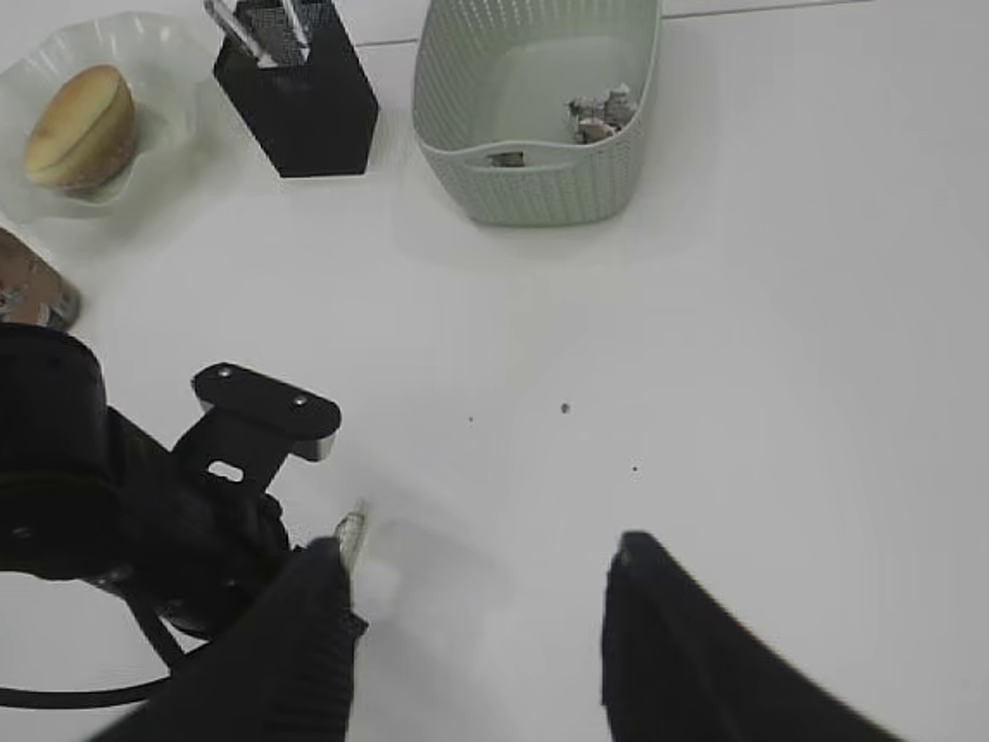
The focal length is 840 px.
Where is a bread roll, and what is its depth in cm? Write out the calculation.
Pixel: (81, 126)
Opposite edges: (80, 75), (80, 188)
Apparent size = 188 - 75 = 113 px
Actual size ~ 9.2 cm
Depth = focal length * actual size / apparent size = 840 * 9.2 / 113 = 68.4 cm
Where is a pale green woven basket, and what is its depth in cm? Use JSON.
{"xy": [537, 113], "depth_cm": 64.2}
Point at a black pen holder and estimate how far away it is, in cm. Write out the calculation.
Pixel: (299, 95)
Opposite edges: (240, 115), (358, 62)
Apparent size = sqrt((358 - 240)**2 + (115 - 62)**2) = 129 px
Actual size ~ 9.6 cm
Depth = focal length * actual size / apparent size = 840 * 9.6 / 129 = 62.5 cm
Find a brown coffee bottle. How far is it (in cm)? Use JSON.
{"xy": [2, 285], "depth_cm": 59.1}
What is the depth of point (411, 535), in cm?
51.3
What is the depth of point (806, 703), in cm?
7.7
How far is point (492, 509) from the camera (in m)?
0.509
